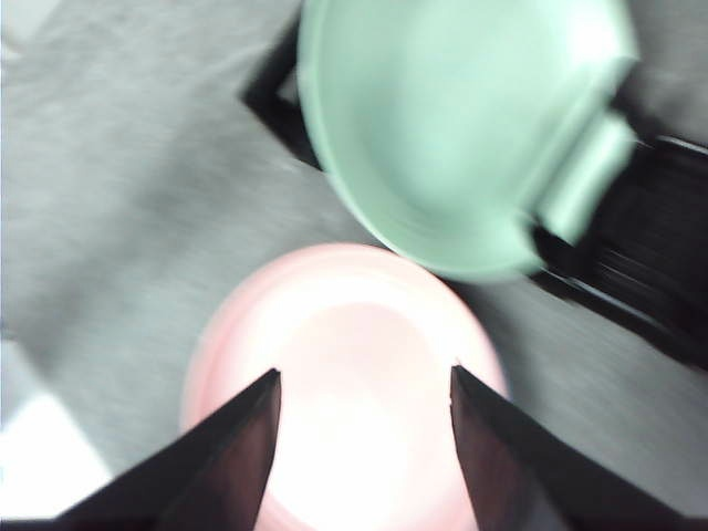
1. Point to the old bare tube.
I don't see the old bare tube anywhere in the frame.
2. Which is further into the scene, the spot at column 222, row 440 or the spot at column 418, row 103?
The spot at column 418, row 103.
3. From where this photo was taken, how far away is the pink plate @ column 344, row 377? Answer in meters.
0.329 m.
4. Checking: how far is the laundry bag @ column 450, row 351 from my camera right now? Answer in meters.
I can't see the laundry bag here.
